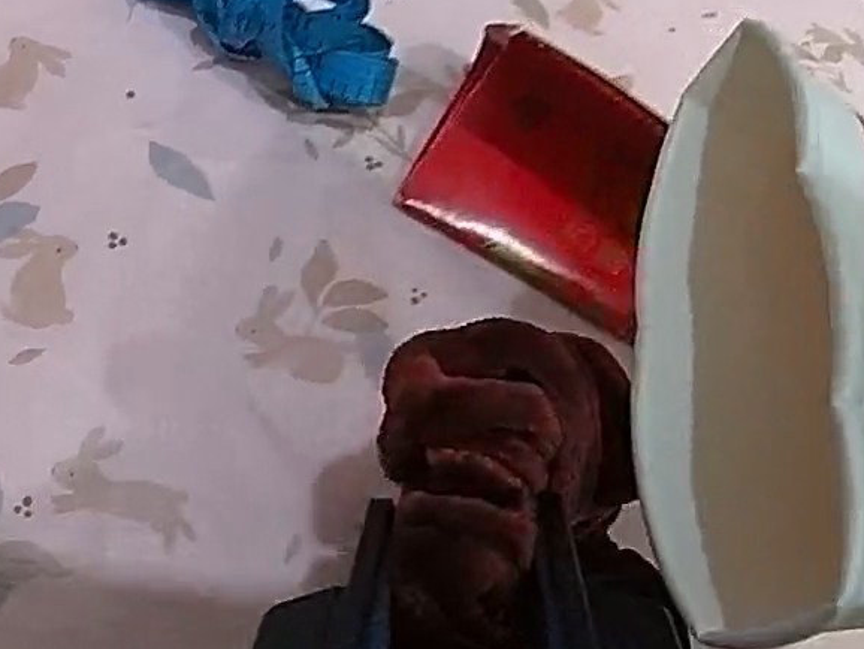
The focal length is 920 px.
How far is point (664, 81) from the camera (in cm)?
26.3
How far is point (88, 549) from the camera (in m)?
0.157
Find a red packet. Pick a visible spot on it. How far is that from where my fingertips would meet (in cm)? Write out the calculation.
Where the fingertips would meet: pixel (462, 523), depth: about 13.1 cm
Red packet: pixel (538, 160), depth: about 22.1 cm
Ahead = object depth - fingertip depth = 22.1 - 13.1 = 9.0 cm
Right of the fingertips: about 1.8 cm
Down from the fingertips: about -6.5 cm
Distance = sqrt(ahead^2 + right^2 + down^2) = sqrt(9.0^2 + 1.8^2 + (-6.5)^2) = 11.2 cm
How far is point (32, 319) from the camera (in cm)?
17.3
